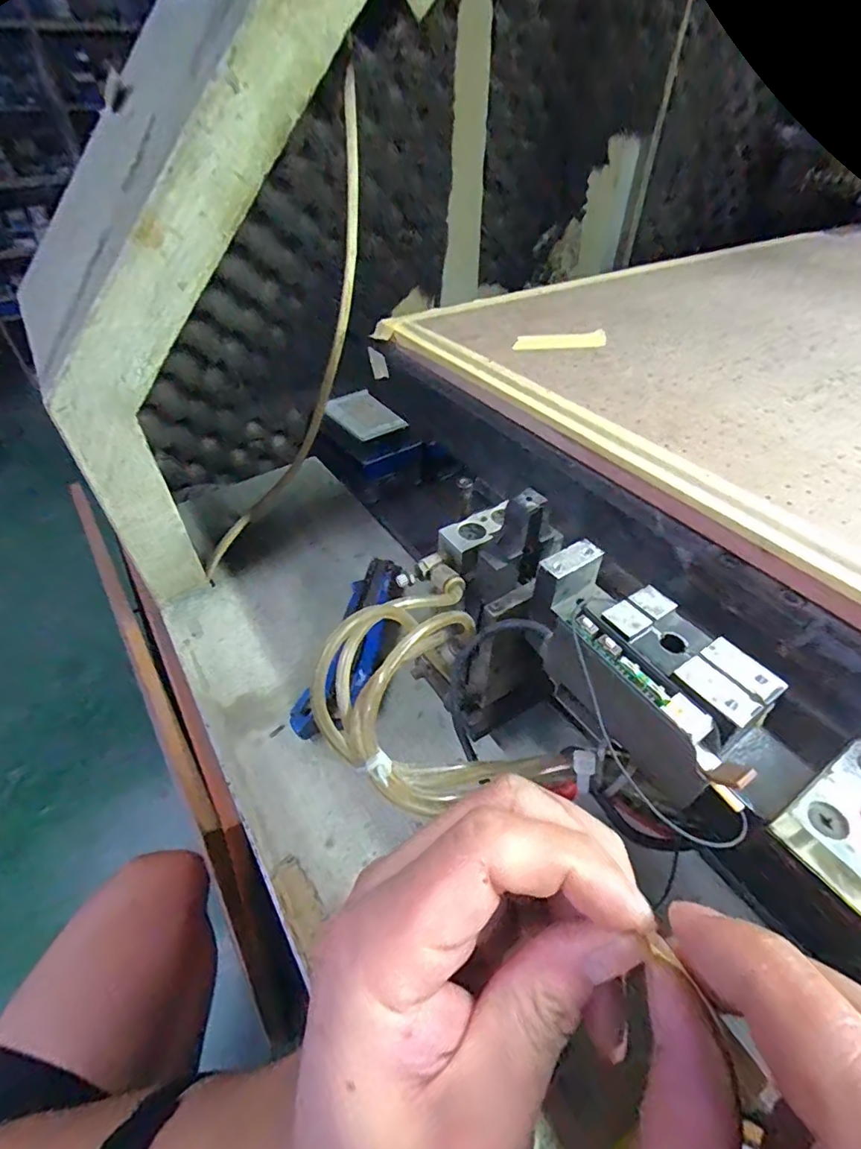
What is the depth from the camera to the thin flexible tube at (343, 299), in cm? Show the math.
Edge pixels: (353, 66), (211, 581)
Real size across the view ≈ 38.8 cm
Size in pixels = √((353 - 211)² + (581 - 66)²) = 534 px
Focal length ≈ 510 px
Depth = focal length · real size / size in pixels = 510 · 38.8 / 534 = 37.1 cm
